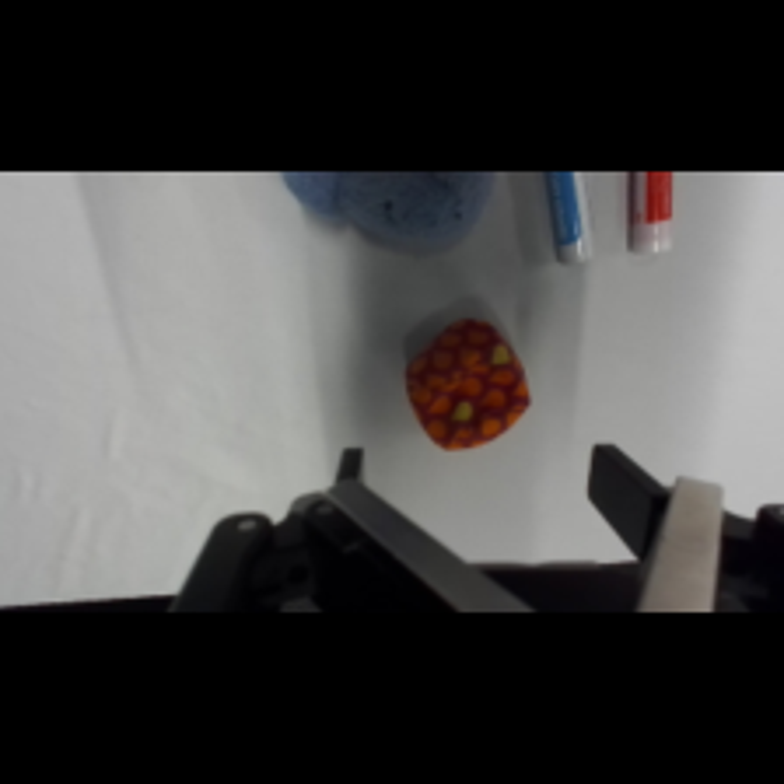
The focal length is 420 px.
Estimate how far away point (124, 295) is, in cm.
25.1
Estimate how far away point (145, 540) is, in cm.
30.9
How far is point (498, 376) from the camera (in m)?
0.219
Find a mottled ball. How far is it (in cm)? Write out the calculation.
Pixel: (467, 383)
Edges: (421, 420), (513, 350)
Apparent span = sqrt((513 - 421)^2 + (420 - 350)^2) = 116 px
True span ≈ 6.0 cm
Depth = focal length * true span / apparent span = 420 * 6.0 / 116 = 21.7 cm
